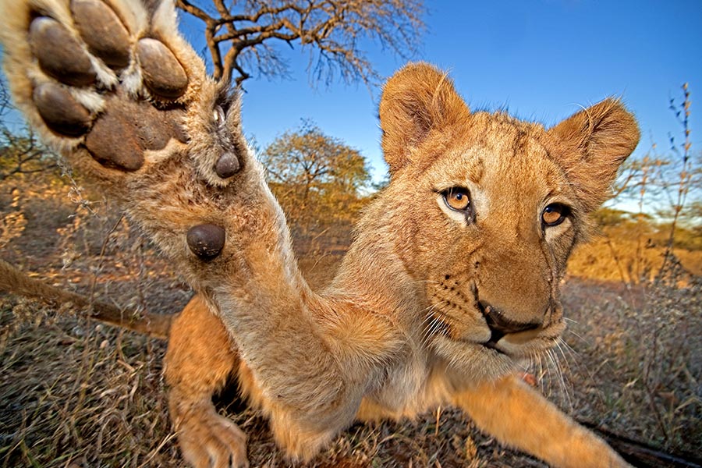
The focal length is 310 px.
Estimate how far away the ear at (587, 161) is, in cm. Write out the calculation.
Edges: (549, 128), (599, 207)
Real span ≈ 11.5 cm
Apparent span = √((599 − 549)² + (207 − 128)²) = 93 px
Distance from the camera = focal length × real span / apparent span = 310 × 11.5 / 93 = 38.3 cm
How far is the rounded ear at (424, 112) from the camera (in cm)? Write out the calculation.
Edges: (383, 157), (462, 98)
Real span ≈ 12.2 cm
Apparent span = √((462 − 383)² + (157 − 98)²) = 99 px
Distance from the camera = focal length × real span / apparent span = 310 × 12.2 / 99 = 38.2 cm
